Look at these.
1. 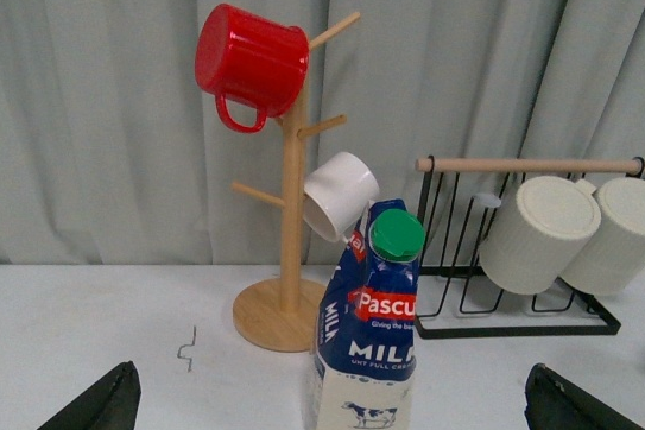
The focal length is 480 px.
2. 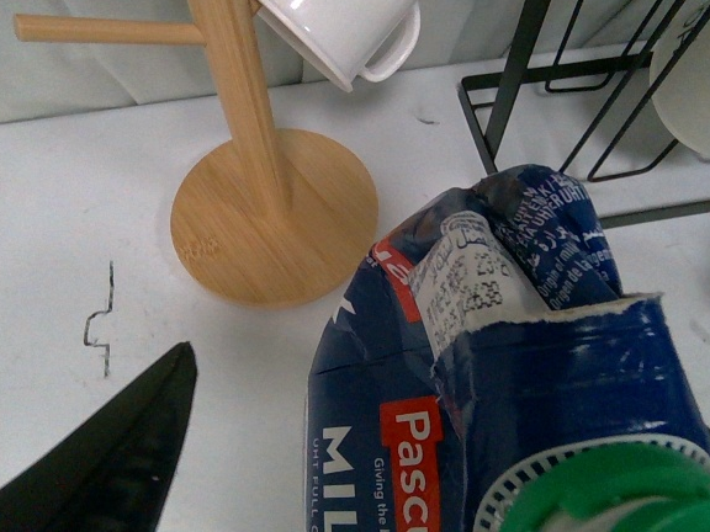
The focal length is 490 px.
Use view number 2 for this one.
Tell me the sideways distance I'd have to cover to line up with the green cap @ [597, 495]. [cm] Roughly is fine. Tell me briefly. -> Roughly 2 cm right for the green cap @ [597, 495].
